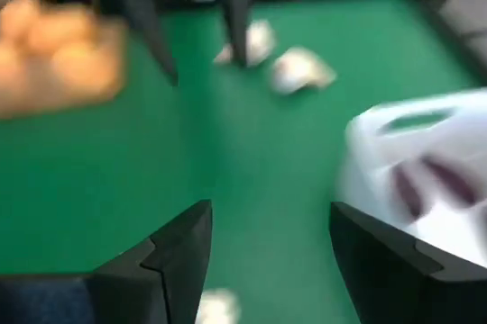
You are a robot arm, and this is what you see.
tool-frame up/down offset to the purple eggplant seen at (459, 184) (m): 0.049 down
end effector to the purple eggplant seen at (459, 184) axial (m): 0.133
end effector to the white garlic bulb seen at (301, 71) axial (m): 0.243
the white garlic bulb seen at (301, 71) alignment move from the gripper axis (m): 0.052 right, then 0.038 up
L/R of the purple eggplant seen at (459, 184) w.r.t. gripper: right
